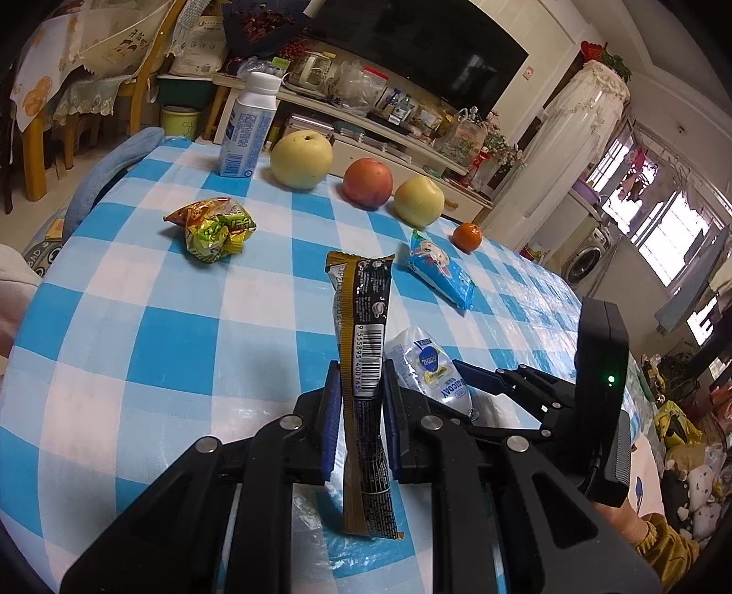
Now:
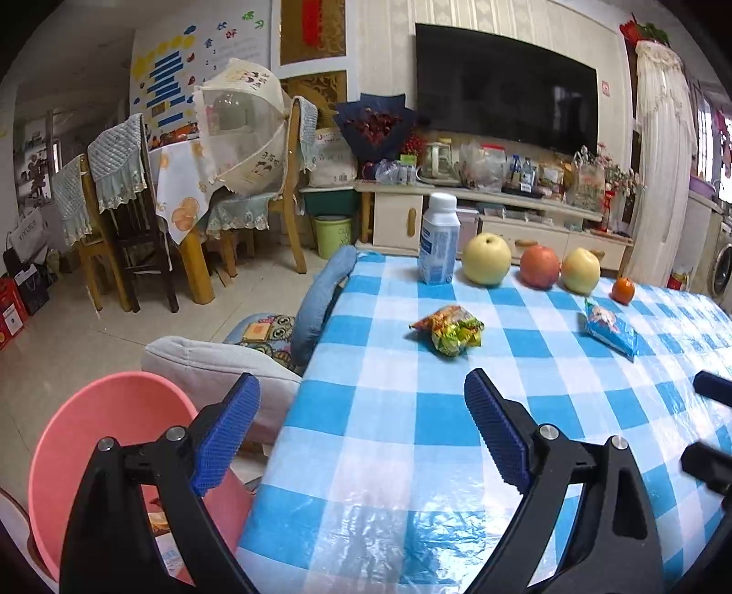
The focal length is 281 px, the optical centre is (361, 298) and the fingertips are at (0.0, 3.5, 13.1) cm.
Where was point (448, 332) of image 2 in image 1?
[202, 228]
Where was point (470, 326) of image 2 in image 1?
[235, 224]
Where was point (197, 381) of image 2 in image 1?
out of view
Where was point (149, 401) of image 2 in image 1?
out of view
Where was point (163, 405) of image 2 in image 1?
out of view
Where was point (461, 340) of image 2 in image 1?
[214, 240]
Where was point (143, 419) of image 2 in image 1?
out of view
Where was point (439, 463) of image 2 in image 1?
[152, 411]
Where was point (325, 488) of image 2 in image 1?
[36, 431]
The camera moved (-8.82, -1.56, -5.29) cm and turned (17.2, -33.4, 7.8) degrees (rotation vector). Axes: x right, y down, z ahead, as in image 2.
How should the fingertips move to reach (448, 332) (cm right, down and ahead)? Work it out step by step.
Match in image 1: (202, 228)
Lens distortion: too large to triangulate
Depth by eye ≈ 27.5 cm
Right of the camera ≈ 8.9 cm
Down from the camera ≈ 3.5 cm
Offset = (right, down, depth) - fingertips = (8.9, 3.5, 27.5) - (0.0, 3.5, 13.1) = (8.9, 0.0, 14.4) cm
Between the fingers? no
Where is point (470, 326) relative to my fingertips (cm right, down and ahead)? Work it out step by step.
Match in image 1: (235, 224)
Lens distortion: too large to triangulate
Depth by eye ≈ 27.9 cm
Right of the camera ≈ 11.5 cm
Down from the camera ≈ 2.9 cm
Offset = (right, down, depth) - fingertips = (11.5, 2.9, 27.9) - (0.0, 3.5, 13.1) = (11.5, -0.6, 14.8) cm
Between the fingers? no
